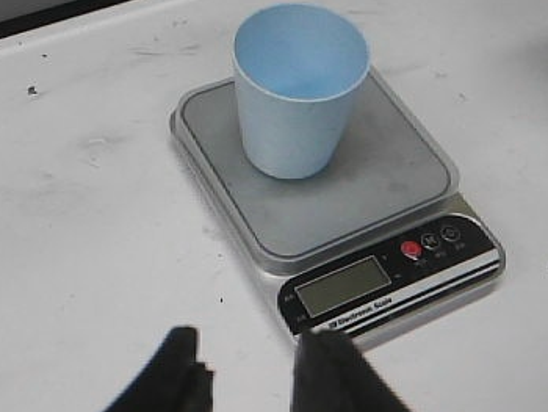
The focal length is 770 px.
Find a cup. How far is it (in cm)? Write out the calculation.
Position in the image: (301, 57)
Opposite edges: (301, 5), (301, 177)
Apparent span = 177 - 5 = 172 px
Physical span ≈ 9.8 cm
Depth = focal length × physical span / apparent span = 770 × 9.8 / 172 = 43.9 cm
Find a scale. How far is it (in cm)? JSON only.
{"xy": [367, 248], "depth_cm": 45.4}
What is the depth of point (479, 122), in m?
0.553
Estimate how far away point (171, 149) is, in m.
0.520
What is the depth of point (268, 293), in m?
0.438
